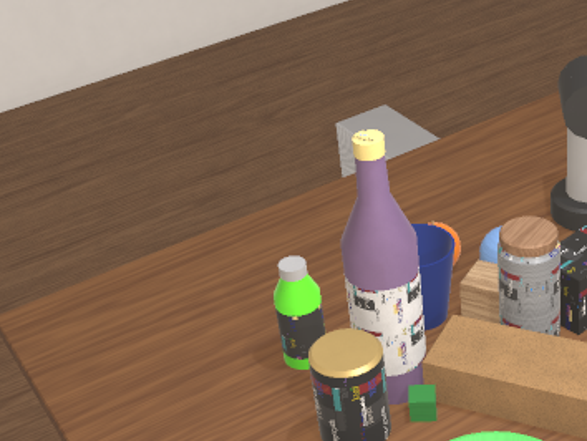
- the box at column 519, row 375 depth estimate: 3.7 feet.
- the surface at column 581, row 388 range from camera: 3.6 feet.
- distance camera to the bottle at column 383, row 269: 3.6 feet.
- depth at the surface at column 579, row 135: 4.4 feet.
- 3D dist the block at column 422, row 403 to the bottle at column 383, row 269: 0.5 feet.
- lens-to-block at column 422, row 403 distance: 3.8 feet.
